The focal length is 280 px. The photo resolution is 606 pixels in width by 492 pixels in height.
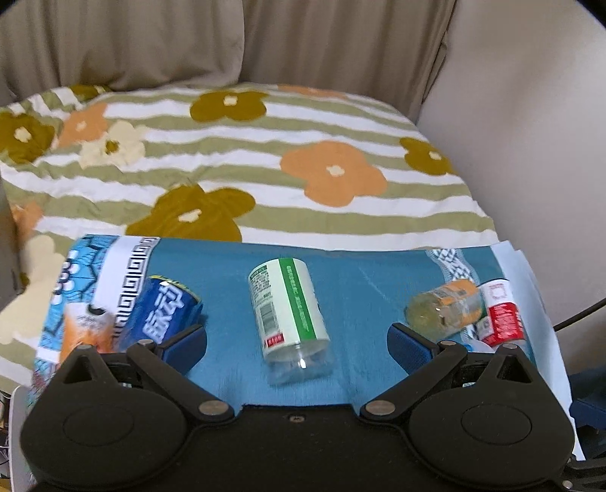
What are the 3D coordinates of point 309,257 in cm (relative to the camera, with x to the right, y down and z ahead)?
(1.6, -0.7, 34.4)

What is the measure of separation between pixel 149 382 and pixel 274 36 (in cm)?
128.1

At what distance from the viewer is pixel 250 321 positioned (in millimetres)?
284

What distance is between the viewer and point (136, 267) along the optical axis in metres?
0.293

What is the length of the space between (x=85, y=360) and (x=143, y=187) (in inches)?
25.82

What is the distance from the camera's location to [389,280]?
0.339 metres

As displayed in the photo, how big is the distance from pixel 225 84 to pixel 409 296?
1.012 metres

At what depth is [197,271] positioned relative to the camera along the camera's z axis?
30.5 cm

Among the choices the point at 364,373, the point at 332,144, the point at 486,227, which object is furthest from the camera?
the point at 332,144

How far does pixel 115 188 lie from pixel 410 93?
1292mm

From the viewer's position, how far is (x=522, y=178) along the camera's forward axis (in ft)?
2.194

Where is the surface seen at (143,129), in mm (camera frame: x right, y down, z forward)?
(-489, -426, 735)

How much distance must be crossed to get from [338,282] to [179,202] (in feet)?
1.454

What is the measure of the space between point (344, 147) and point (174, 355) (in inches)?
31.94

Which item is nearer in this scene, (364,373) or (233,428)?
(233,428)

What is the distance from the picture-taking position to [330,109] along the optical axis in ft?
2.954

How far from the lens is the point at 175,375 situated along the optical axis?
0.244 feet

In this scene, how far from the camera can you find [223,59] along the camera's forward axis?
0.860m

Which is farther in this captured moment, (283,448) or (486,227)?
(486,227)

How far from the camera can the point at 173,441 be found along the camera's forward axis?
0.046m

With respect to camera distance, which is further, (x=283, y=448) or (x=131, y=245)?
(x=131, y=245)

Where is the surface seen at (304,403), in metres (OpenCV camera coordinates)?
(0.008, 0.134, 0.246)

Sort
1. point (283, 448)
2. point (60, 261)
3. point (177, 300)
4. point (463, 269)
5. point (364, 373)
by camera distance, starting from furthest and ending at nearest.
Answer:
point (60, 261) > point (463, 269) > point (364, 373) > point (177, 300) > point (283, 448)
